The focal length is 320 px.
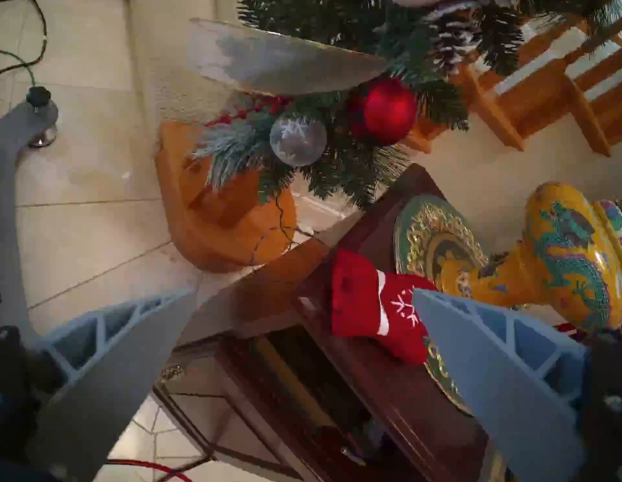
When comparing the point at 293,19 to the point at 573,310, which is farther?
the point at 293,19

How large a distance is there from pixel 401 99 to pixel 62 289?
0.809 m

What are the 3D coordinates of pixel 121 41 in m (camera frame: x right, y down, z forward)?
(-0.699, -0.723, 0.993)

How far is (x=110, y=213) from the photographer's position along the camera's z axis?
796mm

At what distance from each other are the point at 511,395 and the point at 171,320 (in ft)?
0.292

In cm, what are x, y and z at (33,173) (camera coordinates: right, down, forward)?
(-71.1, -16.0, 69.6)

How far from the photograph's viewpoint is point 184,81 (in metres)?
0.903

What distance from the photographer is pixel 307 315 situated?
0.753 feet

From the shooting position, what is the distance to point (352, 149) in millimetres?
414

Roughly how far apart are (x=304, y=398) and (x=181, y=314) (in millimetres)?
312

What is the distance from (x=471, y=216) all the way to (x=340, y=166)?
74.7 cm

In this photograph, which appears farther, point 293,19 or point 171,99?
point 171,99

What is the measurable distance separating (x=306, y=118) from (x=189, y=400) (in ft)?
1.639

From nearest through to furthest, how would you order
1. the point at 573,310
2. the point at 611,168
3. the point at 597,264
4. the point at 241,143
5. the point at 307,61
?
the point at 597,264
the point at 573,310
the point at 307,61
the point at 241,143
the point at 611,168

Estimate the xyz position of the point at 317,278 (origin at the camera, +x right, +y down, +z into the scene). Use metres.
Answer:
(0.005, 0.029, 0.246)

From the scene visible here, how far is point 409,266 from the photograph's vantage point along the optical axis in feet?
1.005

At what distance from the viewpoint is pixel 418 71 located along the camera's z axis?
22.5 cm

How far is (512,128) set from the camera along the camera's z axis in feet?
2.522

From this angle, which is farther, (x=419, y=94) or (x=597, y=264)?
(x=419, y=94)

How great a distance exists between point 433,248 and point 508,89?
70.1 centimetres

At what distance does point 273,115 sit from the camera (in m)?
0.411

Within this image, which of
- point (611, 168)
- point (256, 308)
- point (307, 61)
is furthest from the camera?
point (611, 168)

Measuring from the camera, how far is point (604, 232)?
225mm
